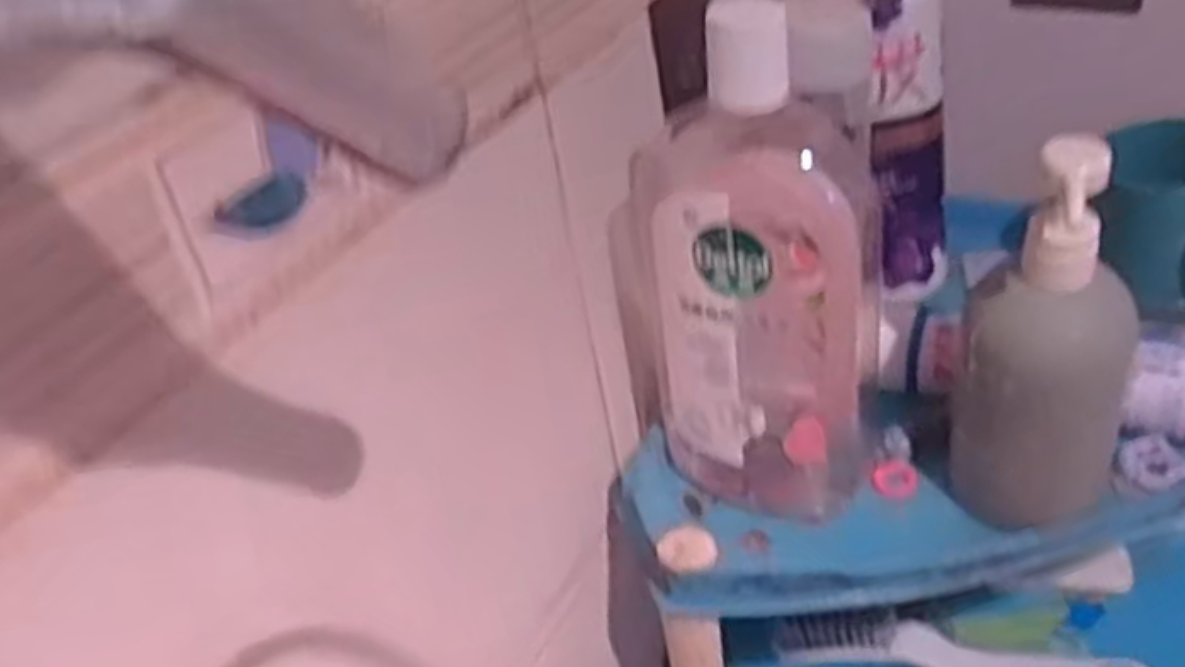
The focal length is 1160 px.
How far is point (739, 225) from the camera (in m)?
0.515
